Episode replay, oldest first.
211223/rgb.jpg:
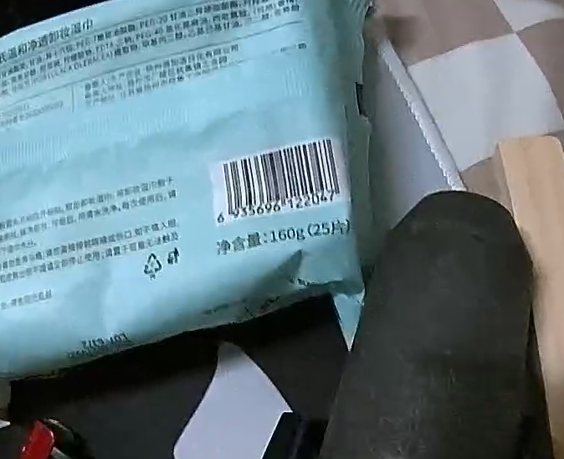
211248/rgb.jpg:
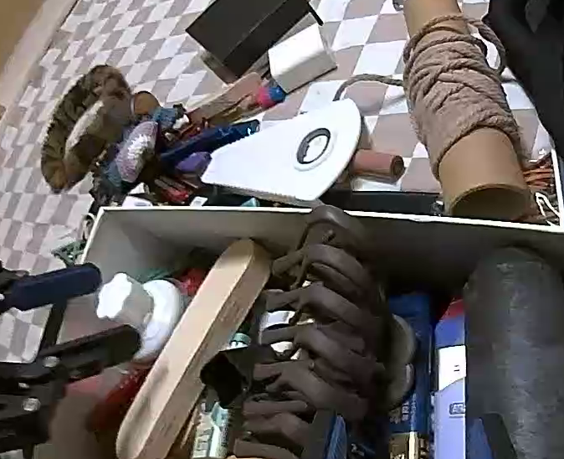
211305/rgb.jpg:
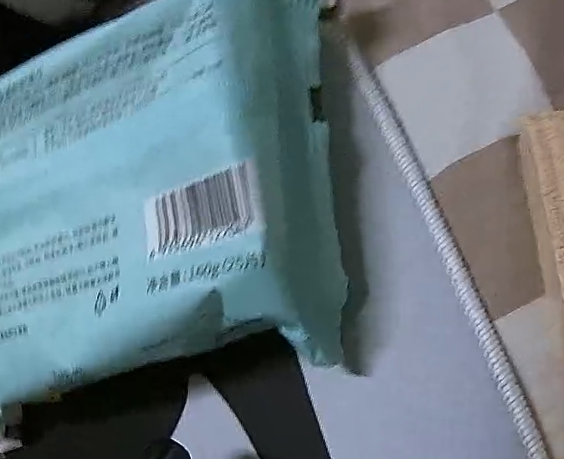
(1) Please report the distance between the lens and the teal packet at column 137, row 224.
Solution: 11.4 centimeters
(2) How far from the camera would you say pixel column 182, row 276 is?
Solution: 10.6 centimeters
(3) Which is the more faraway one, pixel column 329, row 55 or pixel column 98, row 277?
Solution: pixel column 329, row 55
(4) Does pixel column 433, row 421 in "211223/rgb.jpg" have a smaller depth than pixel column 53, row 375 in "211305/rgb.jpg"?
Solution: yes
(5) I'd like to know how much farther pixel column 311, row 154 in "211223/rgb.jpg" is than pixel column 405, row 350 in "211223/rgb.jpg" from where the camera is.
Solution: 2.0 centimeters
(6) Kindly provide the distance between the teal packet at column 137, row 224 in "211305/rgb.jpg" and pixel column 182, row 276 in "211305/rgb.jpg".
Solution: 1.8 centimeters
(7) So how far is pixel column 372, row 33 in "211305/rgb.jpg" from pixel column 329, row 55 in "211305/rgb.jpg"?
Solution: 1.4 centimeters
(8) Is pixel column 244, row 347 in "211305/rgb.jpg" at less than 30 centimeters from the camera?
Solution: yes
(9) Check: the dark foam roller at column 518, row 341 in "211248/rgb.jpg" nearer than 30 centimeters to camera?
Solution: yes
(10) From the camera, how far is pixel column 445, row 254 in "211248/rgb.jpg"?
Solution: 17.1 centimeters
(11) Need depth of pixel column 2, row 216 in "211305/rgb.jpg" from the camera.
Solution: 13.1 centimeters
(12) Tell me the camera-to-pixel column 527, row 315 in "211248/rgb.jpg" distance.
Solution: 13.3 centimeters
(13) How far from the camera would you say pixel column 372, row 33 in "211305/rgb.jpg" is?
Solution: 14.0 centimeters
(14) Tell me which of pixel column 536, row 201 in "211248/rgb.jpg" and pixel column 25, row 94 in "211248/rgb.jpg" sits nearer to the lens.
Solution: pixel column 536, row 201 in "211248/rgb.jpg"
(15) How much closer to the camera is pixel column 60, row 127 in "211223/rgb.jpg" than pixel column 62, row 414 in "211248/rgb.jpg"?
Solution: 14.6 centimeters
